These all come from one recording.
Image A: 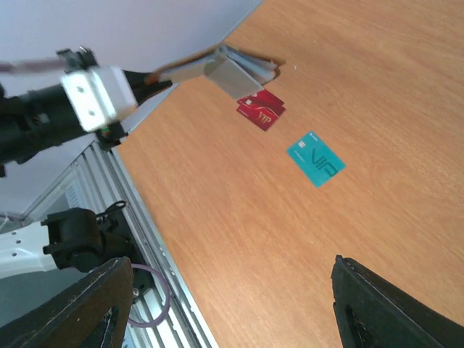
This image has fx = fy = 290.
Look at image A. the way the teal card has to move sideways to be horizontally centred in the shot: left.
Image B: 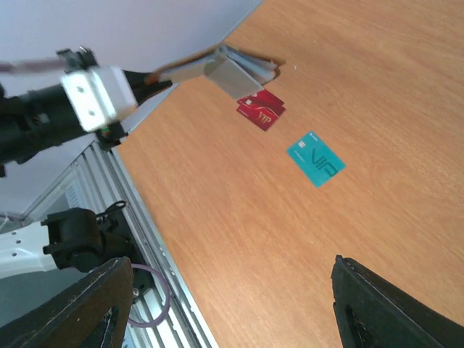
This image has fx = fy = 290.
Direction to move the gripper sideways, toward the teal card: right.
